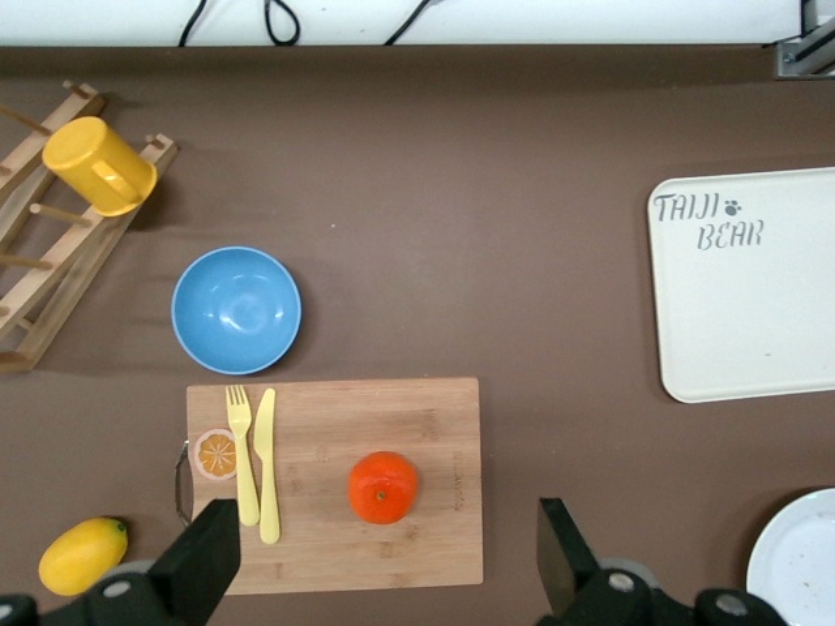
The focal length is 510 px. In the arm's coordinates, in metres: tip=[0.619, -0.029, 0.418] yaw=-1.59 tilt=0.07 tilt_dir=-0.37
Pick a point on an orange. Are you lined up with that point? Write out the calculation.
Orange: pixel (384, 483)
Going straight down, the gripper lands at: (405, 364)
Offset right in the picture ≈ -0.023 m
Offset up in the picture ≈ -0.113 m
Picture right, in the arm's axes = (cos(yaw), sin(yaw)) = (cos(-1.59), sin(-1.59)) = (-0.019, -1.000)
Picture up, in the arm's axes = (-sin(yaw), cos(yaw)) = (1.000, -0.019)
Move = offset right · picture right + offset up · picture up = -0.023 · (-0.019, -1.000) + (-0.113) · (1.000, -0.019) = (-0.113, 0.025) m
Goal = tip + move = (0.619, -0.029) + (-0.113, 0.025) = (0.506, -0.004) m
Distance to move = √((-0.113)² + 0.025²) = 0.116 m
Lined up (within 0.02 m)? 0.116 ≥ 0.02, so no
